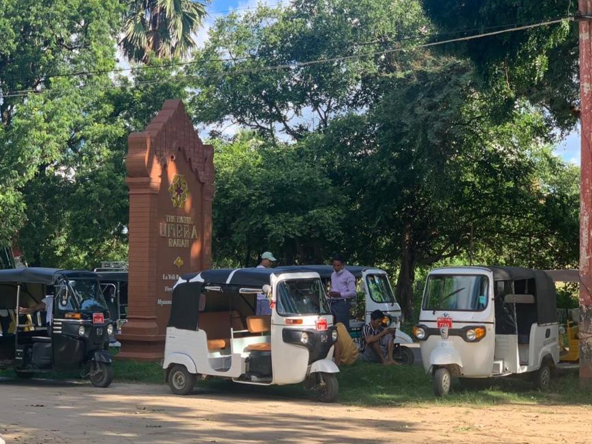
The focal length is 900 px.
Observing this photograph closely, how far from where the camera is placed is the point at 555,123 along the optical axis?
24532 mm

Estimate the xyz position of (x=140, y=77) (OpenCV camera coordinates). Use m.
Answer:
(-6.08, -5.66, 35.09)

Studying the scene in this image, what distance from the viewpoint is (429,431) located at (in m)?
11.6

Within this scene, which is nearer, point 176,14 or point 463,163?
point 463,163

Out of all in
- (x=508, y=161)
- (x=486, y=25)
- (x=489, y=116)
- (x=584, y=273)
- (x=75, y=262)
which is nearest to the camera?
(x=584, y=273)

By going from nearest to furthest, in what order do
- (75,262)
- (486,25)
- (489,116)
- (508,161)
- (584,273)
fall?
(584,273) < (486,25) < (489,116) < (508,161) < (75,262)

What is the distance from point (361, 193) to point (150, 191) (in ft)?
40.0

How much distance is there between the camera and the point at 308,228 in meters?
29.1

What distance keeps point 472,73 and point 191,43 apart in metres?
19.9

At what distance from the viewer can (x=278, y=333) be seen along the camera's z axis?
551 inches

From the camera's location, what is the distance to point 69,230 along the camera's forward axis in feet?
110

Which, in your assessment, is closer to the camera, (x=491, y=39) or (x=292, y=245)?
(x=491, y=39)

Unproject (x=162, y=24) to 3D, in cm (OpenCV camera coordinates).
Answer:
(-586, -865, 3937)

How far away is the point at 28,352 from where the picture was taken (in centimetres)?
1637

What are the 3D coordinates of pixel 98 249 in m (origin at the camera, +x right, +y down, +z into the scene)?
(-8.07, 1.11, 36.58)

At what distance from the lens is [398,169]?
29.0m

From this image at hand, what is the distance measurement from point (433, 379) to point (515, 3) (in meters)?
8.57

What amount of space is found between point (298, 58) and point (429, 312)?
25.3m

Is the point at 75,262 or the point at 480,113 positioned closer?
the point at 480,113

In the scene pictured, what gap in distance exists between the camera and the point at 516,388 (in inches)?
627

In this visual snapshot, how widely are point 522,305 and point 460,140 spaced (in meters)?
10.8

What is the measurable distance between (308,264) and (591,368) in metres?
17.0

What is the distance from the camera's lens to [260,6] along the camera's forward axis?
40351 millimetres
